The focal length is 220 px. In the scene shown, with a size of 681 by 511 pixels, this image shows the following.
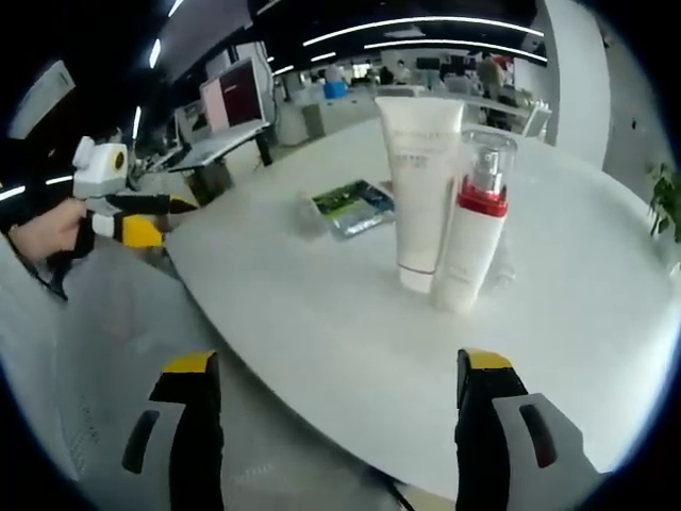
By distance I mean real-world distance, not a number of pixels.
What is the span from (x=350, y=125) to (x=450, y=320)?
112.94 inches

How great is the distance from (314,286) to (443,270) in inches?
5.80

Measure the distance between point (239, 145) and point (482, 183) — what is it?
62.4 centimetres

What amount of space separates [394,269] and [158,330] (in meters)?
0.34

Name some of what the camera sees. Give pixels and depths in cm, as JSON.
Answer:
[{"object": "white round table", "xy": [319, 319], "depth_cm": 23.2}, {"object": "tall white tube", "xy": [420, 176], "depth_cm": 14.9}, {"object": "box", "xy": [351, 204], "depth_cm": 37.9}, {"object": "open laptop", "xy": [229, 117], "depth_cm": 62.2}, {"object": "white bottle", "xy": [476, 229], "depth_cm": 13.5}]

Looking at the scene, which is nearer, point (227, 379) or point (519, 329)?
point (519, 329)

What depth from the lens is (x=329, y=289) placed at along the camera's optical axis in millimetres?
260

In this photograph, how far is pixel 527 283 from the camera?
19.9 cm

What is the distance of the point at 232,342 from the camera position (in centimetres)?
22.8

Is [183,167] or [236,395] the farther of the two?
[183,167]

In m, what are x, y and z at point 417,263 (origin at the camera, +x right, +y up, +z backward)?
(0.076, -0.006, -0.204)

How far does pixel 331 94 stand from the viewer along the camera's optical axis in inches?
96.55

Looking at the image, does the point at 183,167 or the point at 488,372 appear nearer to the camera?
the point at 488,372

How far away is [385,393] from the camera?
164 millimetres

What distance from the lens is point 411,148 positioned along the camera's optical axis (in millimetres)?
140

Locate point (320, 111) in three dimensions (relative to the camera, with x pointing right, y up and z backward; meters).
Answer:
(-0.216, 1.991, -2.624)

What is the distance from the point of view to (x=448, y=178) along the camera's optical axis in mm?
141

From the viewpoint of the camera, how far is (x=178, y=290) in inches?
12.25
